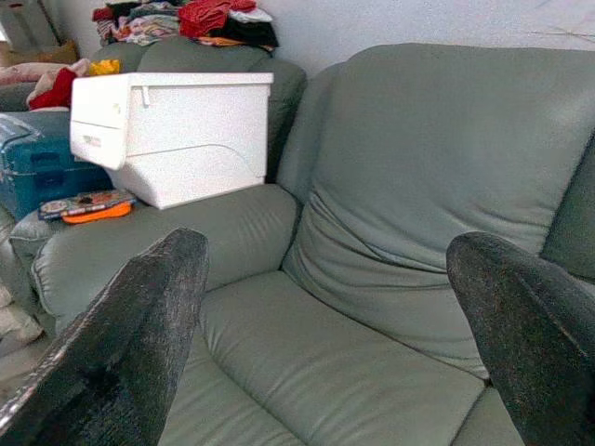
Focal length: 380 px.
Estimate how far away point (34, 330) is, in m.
1.18
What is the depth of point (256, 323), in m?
0.74
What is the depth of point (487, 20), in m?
0.79
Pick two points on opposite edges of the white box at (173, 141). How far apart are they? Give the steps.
Real size ~ 47.5 cm
Edge pixels: (71, 141), (266, 141)
Size in pixels = 266 - 71 = 195 px
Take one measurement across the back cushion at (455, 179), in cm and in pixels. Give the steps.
Real size ~ 48.9 cm
Edge pixels: (325, 122), (551, 221)
Size in pixels = sqrt((551 - 325)**2 + (221 - 122)**2) = 247 px
